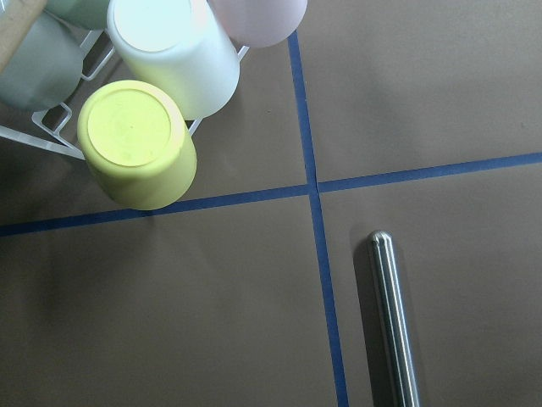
Q: How far does point 185,202 lie from the point of view of this shot, in inches? Just the number.
A: 14.6
Q: Could you figure out which of point 461,81 and point 92,172 is farther away?
A: point 461,81
Q: how far apart point 182,46 and point 256,188
I need it in inches. Just the number.
A: 6.7
Q: Next, the distance between point 146,156 and point 461,81. I need it in inches. Just the number.
A: 12.1
Q: Nearer to camera: point 173,275, or point 182,46?
A: point 182,46
Q: Point 256,188 nearer to the lens than point 146,156?
A: no
